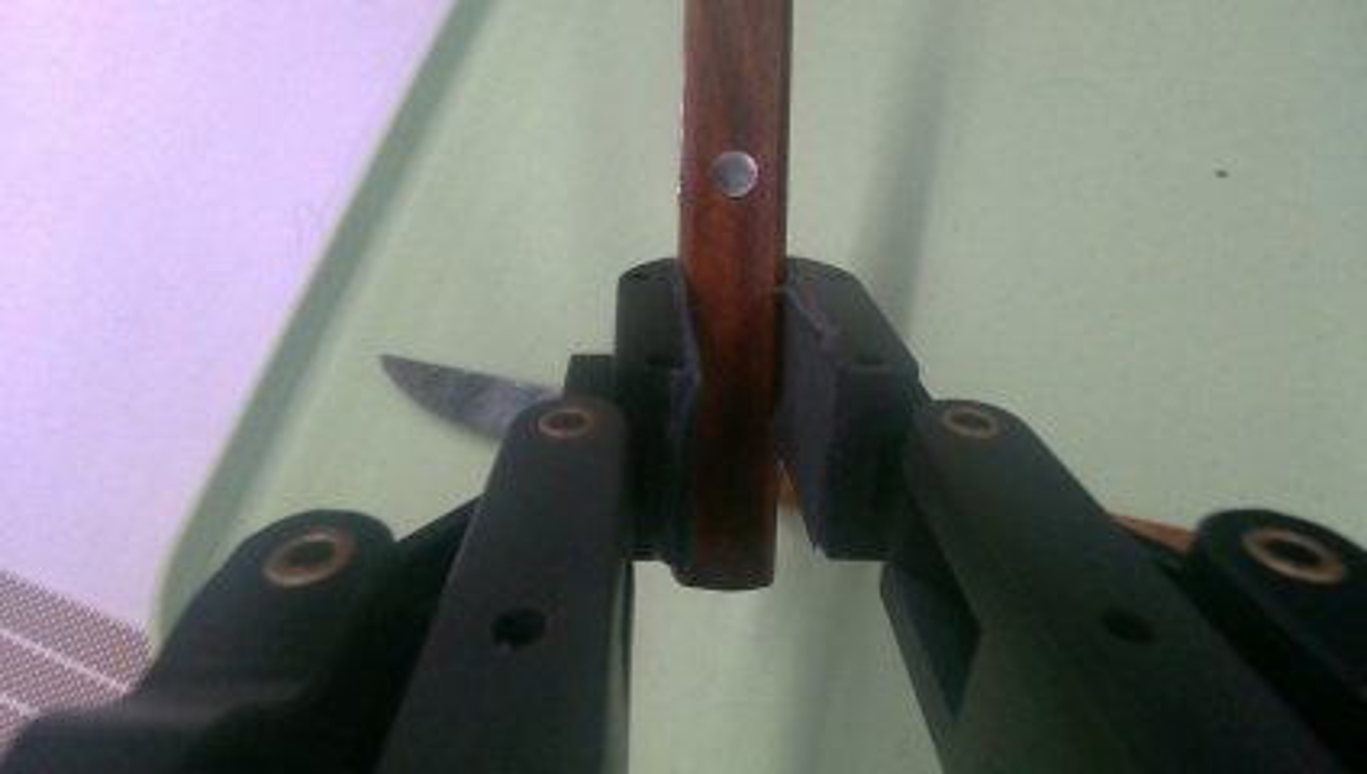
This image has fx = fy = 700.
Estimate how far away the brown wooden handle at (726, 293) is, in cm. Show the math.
Actual size ≈ 1.1 cm
Endpoints: (691, 293), (775, 295)
Size in the image = √((775 - 691)² + (295 - 293)²) = 84 px
Depth = focal length × actual size / size in the image = 700 × 1.1 / 84 = 9.2 cm
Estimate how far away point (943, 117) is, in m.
0.183
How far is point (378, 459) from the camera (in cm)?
17.6
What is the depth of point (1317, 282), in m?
0.151
